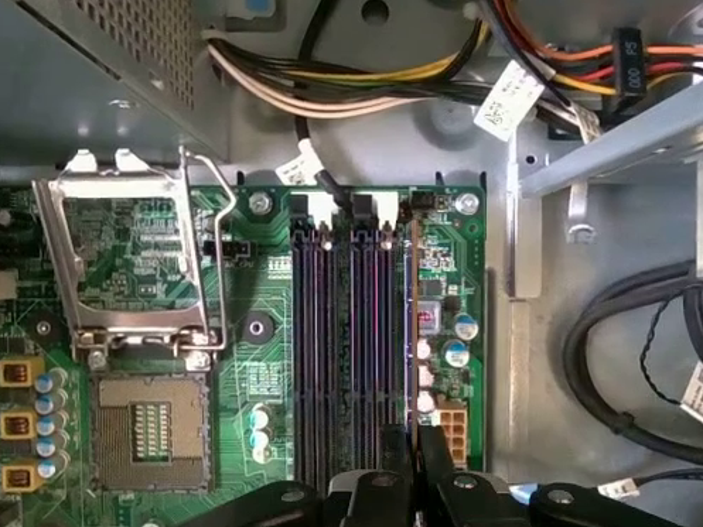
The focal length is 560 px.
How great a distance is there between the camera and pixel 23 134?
0.162m

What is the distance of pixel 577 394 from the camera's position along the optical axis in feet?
0.665

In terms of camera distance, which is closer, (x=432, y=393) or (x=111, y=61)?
(x=111, y=61)

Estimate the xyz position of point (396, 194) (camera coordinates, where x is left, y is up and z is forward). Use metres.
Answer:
(-0.015, 0.022, 0.180)

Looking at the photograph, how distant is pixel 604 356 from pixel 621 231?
0.160ft

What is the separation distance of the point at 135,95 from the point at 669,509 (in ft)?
0.753

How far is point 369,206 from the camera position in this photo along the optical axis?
0.180 metres

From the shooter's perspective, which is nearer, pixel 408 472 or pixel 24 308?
pixel 408 472

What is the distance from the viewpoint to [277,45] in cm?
20.6

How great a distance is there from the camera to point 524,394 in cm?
20.9

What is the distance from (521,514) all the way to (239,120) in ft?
0.529

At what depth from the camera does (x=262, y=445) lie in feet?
0.642

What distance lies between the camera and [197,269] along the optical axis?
180 millimetres

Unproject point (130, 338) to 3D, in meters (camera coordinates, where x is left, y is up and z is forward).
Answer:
(0.075, -0.026, 0.191)

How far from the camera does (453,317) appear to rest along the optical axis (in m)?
0.192

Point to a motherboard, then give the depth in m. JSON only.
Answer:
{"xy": [260, 375], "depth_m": 0.196}

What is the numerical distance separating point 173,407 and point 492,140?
0.150 metres
